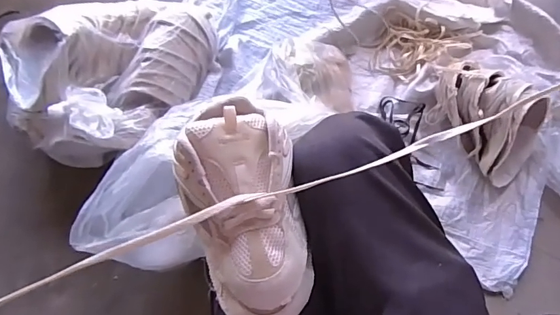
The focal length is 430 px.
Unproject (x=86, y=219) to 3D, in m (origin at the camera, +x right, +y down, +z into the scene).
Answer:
(-0.343, 0.113, 0.808)

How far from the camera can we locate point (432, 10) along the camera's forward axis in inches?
41.50

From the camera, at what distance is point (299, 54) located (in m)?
0.899

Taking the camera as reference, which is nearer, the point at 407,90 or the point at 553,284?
the point at 553,284

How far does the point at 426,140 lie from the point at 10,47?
0.993 metres

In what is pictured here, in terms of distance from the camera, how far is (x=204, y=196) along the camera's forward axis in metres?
0.413

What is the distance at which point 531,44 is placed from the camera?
1.020m

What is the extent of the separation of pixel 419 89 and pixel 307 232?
0.666 m

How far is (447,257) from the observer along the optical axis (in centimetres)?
40.0

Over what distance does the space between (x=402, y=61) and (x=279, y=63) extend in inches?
13.88

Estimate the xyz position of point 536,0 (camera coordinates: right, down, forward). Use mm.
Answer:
(688, -421, 1077)

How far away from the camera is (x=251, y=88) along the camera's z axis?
1014mm

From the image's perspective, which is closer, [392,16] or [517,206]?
[517,206]

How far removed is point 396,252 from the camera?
39.8cm

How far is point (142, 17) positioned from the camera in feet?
3.501

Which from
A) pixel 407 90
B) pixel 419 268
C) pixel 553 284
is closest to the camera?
pixel 419 268

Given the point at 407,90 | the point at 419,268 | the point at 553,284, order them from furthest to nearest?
the point at 407,90 > the point at 553,284 > the point at 419,268

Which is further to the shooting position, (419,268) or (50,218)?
(50,218)

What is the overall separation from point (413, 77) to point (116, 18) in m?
0.710

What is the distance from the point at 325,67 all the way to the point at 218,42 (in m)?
0.351

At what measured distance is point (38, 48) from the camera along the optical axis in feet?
3.197

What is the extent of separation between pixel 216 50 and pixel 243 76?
0.122 metres

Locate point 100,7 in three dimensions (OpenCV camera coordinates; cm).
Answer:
(-40.8, -34.5, 104.0)
